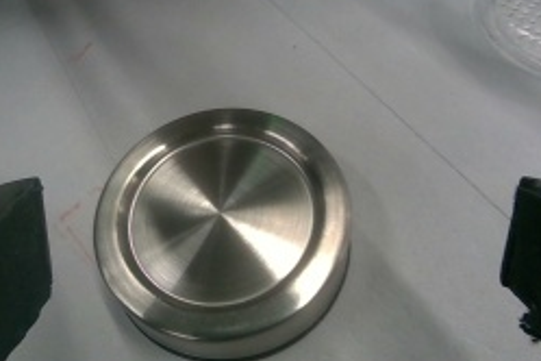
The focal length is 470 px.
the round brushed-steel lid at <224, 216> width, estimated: 68 mm.
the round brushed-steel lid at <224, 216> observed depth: 130 mm.
